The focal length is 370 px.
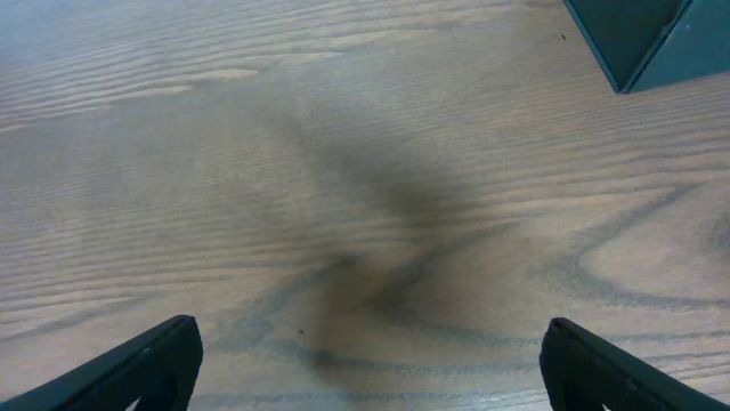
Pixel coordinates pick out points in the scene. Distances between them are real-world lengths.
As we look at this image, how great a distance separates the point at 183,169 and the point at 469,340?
0.802 feet

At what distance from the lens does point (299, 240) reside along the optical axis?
0.256 meters

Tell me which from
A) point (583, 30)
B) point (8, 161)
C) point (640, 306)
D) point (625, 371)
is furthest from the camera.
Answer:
point (8, 161)

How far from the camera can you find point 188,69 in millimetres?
338

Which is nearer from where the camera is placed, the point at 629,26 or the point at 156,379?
the point at 156,379

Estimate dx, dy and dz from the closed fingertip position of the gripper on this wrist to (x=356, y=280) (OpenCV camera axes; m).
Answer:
(-0.007, 0.014, 0.145)

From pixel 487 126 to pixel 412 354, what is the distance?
0.554 feet

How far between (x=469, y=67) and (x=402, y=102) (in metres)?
0.062

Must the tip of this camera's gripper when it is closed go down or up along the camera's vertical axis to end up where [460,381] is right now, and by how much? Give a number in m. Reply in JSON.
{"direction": "down", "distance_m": 0.066}

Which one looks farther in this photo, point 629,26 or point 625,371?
point 629,26

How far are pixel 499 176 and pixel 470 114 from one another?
0.055m

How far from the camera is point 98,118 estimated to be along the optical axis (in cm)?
32.7

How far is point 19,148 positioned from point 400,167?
336 mm

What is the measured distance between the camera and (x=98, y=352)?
0.241 meters

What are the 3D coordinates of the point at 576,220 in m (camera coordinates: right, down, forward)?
(0.134, 0.010, 0.237)

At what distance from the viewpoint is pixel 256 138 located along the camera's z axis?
11.63 inches

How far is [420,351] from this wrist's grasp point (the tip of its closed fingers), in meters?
0.137

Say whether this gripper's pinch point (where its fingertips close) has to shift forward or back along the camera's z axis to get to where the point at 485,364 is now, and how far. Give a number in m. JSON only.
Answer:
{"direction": "forward", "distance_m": 0.116}

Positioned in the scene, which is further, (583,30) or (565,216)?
(583,30)

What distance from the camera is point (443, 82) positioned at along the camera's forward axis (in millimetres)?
295

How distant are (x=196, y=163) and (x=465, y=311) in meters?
0.229

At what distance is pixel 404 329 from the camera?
0.224 metres

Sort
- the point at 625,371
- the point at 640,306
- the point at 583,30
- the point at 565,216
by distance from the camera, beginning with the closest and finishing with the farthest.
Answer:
the point at 625,371
the point at 640,306
the point at 565,216
the point at 583,30

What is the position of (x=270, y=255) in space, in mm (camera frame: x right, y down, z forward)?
(-67, 34, 254)

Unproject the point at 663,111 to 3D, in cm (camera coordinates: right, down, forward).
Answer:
(21.0, -6.7, 26.1)

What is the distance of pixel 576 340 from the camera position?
0.080 metres

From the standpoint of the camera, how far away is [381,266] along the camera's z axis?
0.792ft
